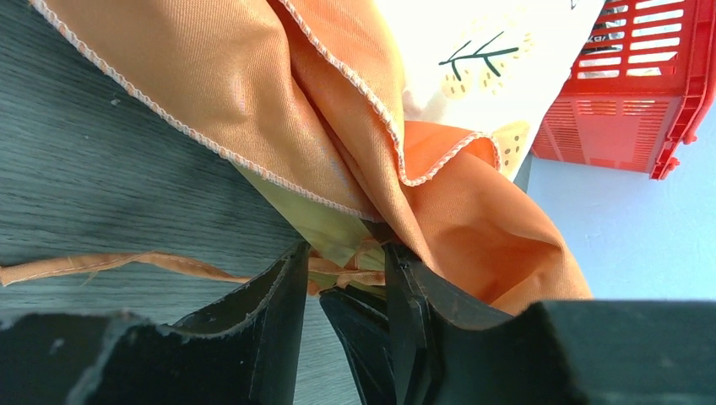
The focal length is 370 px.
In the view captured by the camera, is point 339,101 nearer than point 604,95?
Yes

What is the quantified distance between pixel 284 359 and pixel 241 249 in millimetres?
127

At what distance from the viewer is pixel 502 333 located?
0.044 metres

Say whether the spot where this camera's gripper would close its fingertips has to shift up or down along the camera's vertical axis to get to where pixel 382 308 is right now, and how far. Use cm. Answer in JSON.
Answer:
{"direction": "down", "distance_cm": 3.1}

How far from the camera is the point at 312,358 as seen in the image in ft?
0.900

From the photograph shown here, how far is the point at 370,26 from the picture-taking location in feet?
0.329

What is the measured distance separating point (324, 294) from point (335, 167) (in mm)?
84

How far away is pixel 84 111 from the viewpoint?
0.470 ft

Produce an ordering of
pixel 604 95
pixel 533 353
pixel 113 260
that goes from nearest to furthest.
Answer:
1. pixel 533 353
2. pixel 113 260
3. pixel 604 95

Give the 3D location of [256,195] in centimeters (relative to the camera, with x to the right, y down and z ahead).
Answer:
(-6.1, -0.5, 21.7)

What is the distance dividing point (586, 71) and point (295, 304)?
0.491 m

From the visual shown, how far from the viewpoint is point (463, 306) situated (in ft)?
0.260

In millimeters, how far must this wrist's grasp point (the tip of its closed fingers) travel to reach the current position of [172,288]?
98

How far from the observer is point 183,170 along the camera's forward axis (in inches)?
7.05

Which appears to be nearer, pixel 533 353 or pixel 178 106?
pixel 533 353

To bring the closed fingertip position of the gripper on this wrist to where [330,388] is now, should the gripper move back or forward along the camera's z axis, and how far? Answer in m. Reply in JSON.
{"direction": "forward", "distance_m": 0.146}

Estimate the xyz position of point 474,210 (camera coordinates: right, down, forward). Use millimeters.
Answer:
(44, 3, 136)

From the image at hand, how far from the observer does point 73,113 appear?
0.140 m

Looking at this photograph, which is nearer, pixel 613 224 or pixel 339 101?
pixel 339 101

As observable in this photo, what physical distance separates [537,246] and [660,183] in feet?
2.612

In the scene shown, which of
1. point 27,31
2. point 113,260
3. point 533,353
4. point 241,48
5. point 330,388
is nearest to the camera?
point 533,353

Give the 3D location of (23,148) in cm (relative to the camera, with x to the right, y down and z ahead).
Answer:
(-12.1, -2.0, 13.0)

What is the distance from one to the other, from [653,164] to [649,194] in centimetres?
9.9

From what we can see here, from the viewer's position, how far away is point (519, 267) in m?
0.139

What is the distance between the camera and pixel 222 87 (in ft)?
0.303

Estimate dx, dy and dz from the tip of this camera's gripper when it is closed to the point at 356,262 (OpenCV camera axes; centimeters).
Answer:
(0.3, 0.7, 0.3)

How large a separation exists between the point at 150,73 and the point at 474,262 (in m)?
0.127
